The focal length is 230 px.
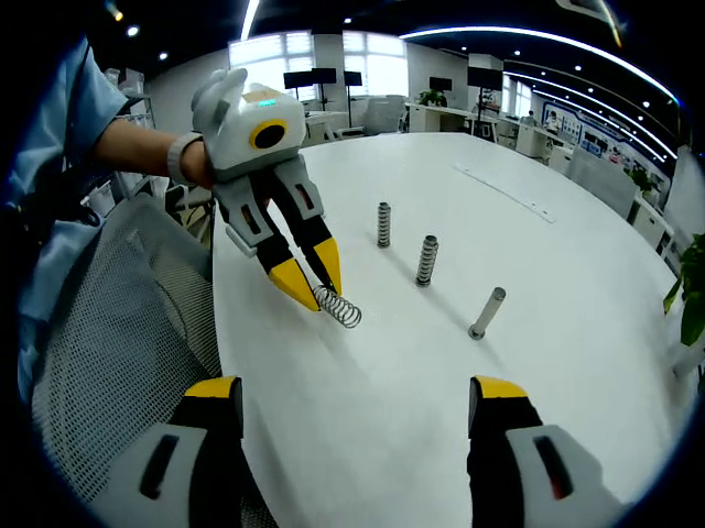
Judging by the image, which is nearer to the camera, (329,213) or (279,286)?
(279,286)

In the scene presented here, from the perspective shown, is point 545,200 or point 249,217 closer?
point 249,217

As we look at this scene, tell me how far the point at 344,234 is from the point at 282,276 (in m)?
0.170

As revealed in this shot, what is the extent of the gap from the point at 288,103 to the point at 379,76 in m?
5.540

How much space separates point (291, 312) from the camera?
0.230 meters

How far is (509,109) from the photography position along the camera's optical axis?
4.244 metres

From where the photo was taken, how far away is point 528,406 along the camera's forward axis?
6.4 cm

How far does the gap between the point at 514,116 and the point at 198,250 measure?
24.481 feet

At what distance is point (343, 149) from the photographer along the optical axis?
0.697m

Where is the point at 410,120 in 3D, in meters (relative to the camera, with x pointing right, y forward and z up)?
(0.908, 3.279, 2.601)

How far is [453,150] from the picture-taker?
687 mm

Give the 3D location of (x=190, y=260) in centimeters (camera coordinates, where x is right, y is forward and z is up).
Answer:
(-25.8, 29.1, 1.9)

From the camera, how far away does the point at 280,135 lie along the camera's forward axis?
139 millimetres

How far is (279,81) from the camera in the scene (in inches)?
120.89

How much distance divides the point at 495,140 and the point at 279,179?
4328mm

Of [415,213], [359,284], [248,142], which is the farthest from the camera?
[415,213]

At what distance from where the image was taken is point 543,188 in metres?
0.480
